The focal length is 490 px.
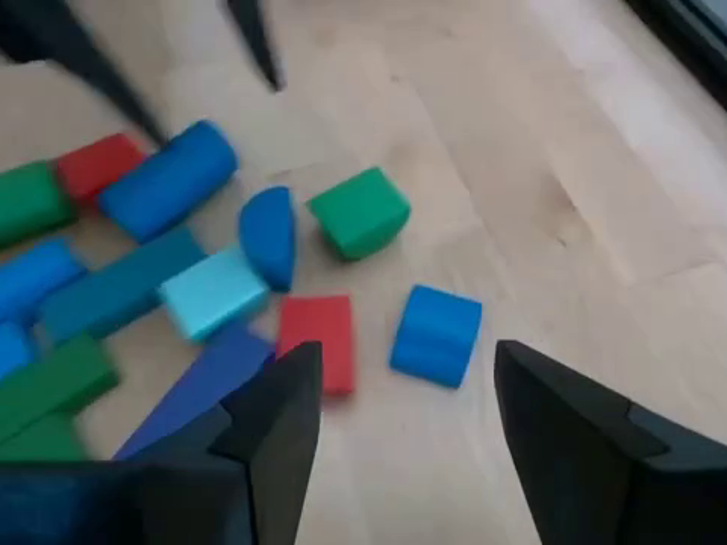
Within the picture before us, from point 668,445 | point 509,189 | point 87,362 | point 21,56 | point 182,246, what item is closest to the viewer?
point 668,445

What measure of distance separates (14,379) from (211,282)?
3.28 inches

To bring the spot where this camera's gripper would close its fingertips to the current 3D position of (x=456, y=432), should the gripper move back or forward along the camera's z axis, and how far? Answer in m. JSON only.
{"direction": "forward", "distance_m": 0.081}

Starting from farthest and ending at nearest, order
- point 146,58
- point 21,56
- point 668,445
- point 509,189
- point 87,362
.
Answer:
point 146,58 > point 509,189 > point 87,362 > point 21,56 > point 668,445

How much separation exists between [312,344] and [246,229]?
11.5 cm

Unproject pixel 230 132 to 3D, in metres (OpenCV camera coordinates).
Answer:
(-0.073, -0.077, 0.270)

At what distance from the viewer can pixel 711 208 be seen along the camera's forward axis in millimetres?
239

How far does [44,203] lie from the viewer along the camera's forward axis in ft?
0.731

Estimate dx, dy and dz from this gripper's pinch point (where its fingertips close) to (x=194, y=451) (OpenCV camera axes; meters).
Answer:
(-0.031, 0.002, -0.050)

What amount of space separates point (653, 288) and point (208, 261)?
0.197m

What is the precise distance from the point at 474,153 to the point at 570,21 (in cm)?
13.2

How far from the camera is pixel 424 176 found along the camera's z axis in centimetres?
25.2

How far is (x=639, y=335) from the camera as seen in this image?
208mm

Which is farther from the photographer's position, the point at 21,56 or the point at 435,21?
the point at 435,21

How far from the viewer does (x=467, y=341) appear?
18.8 cm

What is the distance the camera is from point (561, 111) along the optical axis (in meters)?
0.273

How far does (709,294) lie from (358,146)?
0.181 meters

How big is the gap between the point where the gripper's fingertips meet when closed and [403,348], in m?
0.086

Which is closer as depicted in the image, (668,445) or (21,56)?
(668,445)

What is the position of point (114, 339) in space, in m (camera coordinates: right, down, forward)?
(-0.108, 0.029, 0.211)

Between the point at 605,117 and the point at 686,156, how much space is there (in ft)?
0.152

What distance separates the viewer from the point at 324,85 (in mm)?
286

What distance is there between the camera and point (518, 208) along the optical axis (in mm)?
241

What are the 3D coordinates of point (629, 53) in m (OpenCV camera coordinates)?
(0.161, -0.132, 0.295)

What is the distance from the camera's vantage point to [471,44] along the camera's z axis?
0.302m

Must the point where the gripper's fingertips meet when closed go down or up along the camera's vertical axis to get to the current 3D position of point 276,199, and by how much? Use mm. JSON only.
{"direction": "up", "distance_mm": 51}

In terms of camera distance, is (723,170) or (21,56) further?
(723,170)
